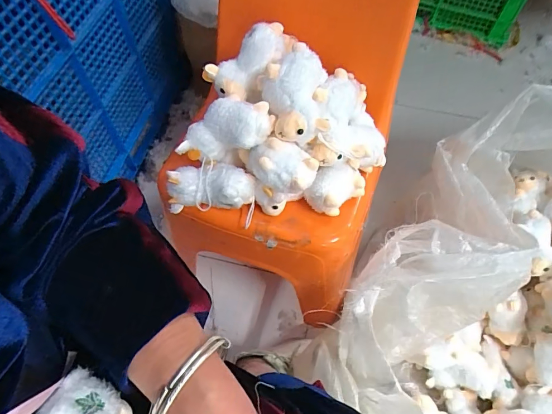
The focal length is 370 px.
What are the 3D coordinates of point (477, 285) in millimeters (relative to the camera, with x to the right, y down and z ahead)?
(288, 112, 531)

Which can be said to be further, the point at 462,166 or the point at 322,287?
the point at 462,166

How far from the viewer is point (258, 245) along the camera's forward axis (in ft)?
1.805

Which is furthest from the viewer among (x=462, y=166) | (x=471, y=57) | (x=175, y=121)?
(x=471, y=57)

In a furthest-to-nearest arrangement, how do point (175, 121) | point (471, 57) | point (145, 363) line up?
point (471, 57)
point (175, 121)
point (145, 363)

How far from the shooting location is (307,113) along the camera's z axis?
1.510 feet

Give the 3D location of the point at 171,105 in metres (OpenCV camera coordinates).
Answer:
(-0.295, -0.285, 1.044)

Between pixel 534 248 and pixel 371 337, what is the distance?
0.276 meters

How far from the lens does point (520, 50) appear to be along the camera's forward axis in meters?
1.217

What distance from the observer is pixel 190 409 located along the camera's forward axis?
0.711ft

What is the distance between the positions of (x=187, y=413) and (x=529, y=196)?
0.783m

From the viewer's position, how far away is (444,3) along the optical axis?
119.0cm

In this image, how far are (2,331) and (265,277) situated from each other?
2.002 feet

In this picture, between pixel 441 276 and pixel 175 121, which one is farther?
pixel 175 121

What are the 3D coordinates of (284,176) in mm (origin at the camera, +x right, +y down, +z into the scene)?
(11, -39, 468)

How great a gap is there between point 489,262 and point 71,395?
51.6 centimetres

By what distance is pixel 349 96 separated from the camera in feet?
1.634

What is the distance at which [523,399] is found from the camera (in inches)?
25.28

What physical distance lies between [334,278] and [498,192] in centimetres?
38.9

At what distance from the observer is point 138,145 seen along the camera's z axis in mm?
957

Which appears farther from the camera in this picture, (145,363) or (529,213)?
(529,213)

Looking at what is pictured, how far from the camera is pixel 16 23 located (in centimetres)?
53.7

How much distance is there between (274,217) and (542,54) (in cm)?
122.2
